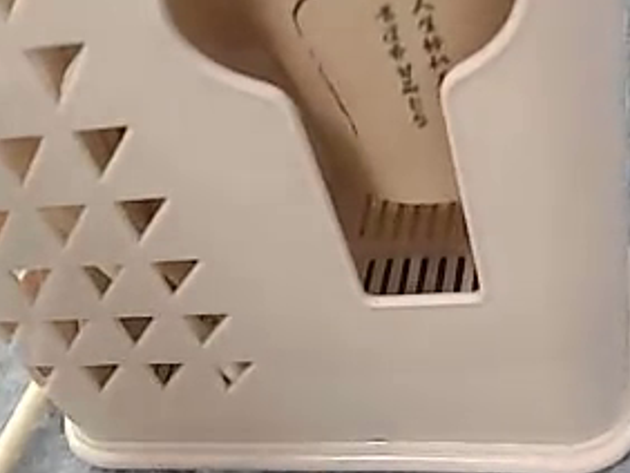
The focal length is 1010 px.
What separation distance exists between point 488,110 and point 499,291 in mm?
43

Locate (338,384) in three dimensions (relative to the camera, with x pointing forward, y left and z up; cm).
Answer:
(21.9, -0.5, -3.2)

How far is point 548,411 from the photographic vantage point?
210mm

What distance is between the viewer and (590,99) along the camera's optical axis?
0.155m

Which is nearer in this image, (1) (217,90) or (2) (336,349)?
(1) (217,90)

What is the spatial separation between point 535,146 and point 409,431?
0.090 metres

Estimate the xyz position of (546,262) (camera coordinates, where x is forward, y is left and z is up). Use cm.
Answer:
(17.9, -4.1, -0.5)

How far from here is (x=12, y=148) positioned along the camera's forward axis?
0.185 m

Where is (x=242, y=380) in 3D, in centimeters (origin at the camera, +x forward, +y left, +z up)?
(23.0, 1.7, -3.3)

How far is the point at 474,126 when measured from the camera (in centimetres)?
15.9

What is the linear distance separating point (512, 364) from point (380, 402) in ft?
0.109

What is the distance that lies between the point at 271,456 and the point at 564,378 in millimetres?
77

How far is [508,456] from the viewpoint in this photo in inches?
8.71

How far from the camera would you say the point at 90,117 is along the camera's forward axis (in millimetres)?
174

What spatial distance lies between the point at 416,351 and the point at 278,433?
0.055m

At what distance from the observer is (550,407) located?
0.684 feet

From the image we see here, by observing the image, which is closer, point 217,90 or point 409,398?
point 217,90

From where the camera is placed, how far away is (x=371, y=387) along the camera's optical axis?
0.712 ft

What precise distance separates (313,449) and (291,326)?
1.68 inches

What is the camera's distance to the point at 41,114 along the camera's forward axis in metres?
0.176
